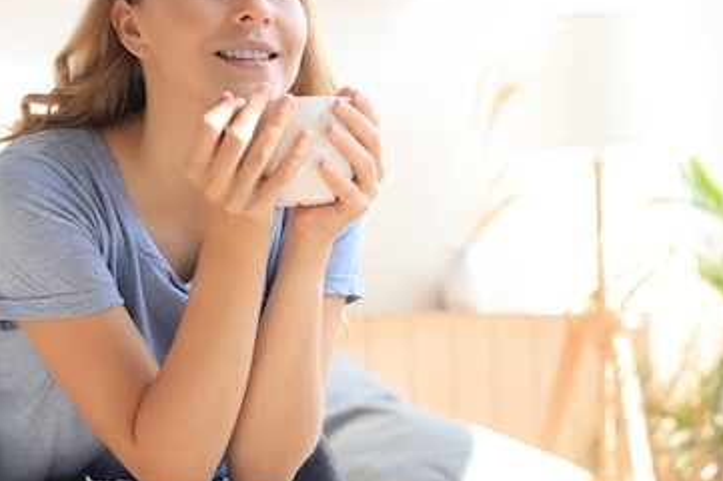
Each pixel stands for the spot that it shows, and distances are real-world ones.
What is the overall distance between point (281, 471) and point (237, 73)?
1.28 feet

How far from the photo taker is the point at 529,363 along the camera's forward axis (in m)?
3.77

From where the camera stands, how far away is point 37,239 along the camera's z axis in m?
1.72

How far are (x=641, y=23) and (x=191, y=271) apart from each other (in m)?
2.11

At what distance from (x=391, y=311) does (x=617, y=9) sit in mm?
826

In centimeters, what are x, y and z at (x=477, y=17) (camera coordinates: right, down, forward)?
(27, -51, 423)

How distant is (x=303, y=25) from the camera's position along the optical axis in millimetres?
1859

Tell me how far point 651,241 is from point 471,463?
1603 mm

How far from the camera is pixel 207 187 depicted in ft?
5.41

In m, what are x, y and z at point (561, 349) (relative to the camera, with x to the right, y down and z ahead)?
(0.41, 0.22, 3.74)

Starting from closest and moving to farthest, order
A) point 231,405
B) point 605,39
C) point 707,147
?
point 231,405 < point 605,39 < point 707,147

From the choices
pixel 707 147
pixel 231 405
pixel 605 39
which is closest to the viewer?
pixel 231 405

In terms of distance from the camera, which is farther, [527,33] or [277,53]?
[527,33]

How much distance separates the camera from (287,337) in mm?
1764

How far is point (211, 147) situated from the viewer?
5.35 ft

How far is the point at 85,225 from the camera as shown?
176 centimetres

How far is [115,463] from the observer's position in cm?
183

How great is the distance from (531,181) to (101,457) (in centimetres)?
253

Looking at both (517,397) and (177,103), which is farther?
(517,397)

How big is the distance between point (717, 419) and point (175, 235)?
2.39m

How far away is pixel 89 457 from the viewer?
5.99ft

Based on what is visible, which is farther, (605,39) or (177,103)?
(605,39)

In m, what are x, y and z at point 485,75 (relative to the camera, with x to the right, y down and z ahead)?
(0.28, -0.37, 4.15)
